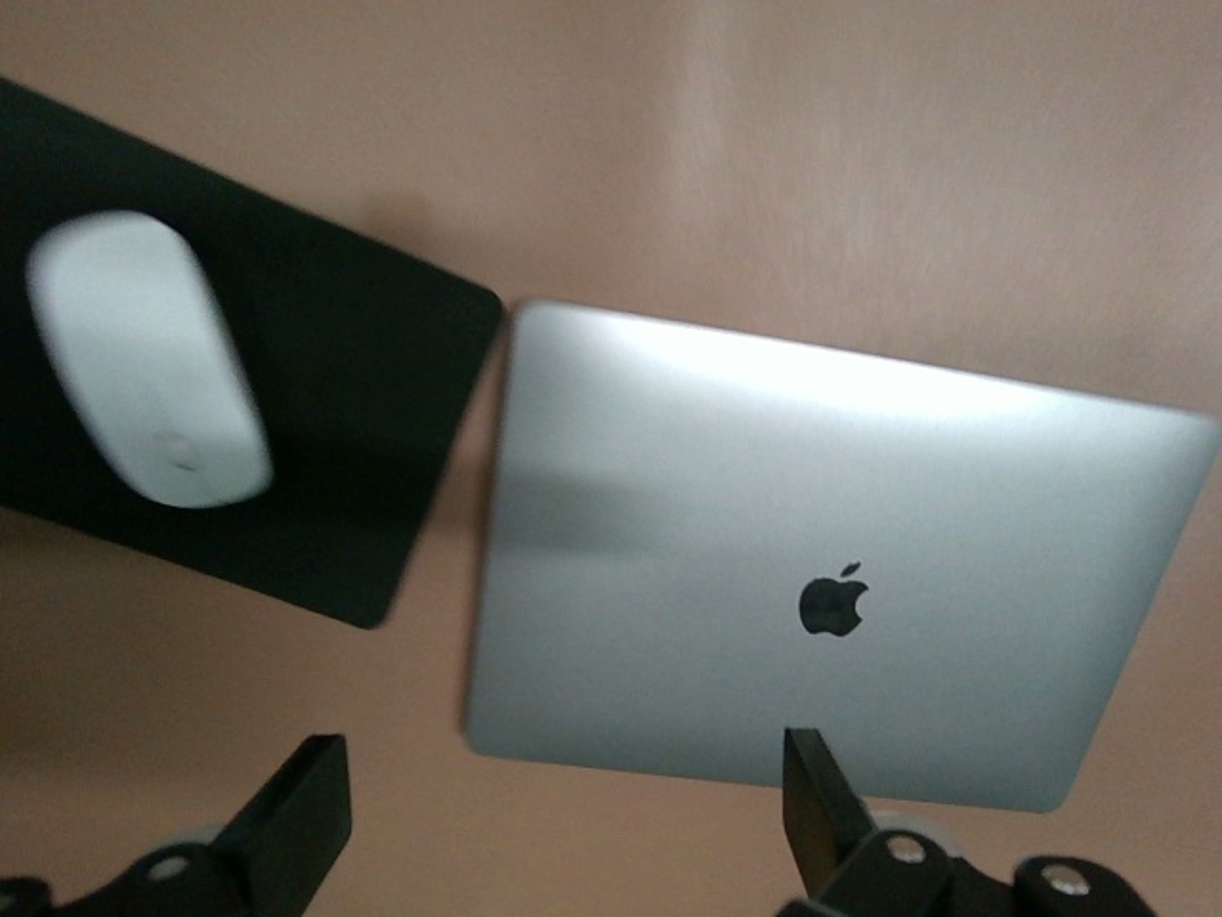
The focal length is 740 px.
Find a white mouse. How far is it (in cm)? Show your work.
Pixel: (128, 323)
Edges: (89, 217), (200, 506)
Span in pixels = sqrt((200 - 89)^2 + (506 - 217)^2) = 310 px
True span ≈ 11.2 cm
Distance = focal length * true span / span in pixels = 740 * 11.2 / 310 = 26.7 cm
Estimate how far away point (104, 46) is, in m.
0.257
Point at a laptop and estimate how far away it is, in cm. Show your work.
Pixel: (757, 535)
Edges: (492, 524), (1145, 609)
Span in pixels = sqrt((1145 - 492)^2 + (609 - 524)^2) = 659 px
True span ≈ 30.3 cm
Distance = focal length * true span / span in pixels = 740 * 30.3 / 659 = 34.0 cm
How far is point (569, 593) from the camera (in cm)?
32.3
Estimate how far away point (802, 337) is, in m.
0.300
